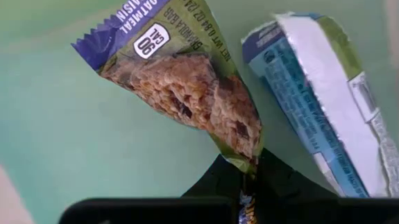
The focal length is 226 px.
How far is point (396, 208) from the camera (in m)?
0.035
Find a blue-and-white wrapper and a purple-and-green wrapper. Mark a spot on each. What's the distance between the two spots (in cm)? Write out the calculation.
Blue-and-white wrapper: pixel (324, 105), depth ≈ 8.5 cm
Purple-and-green wrapper: pixel (177, 77), depth ≈ 7.4 cm
Gap in the image plane ≈ 5.4 cm
Depth gap = 8.5 − 7.4 = 1.1 cm
Total distance = √(gap in the image plane² + depth gap²) = √(5.4² + 1.1²) = 5.5 cm
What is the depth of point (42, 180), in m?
0.149
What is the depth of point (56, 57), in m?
0.125
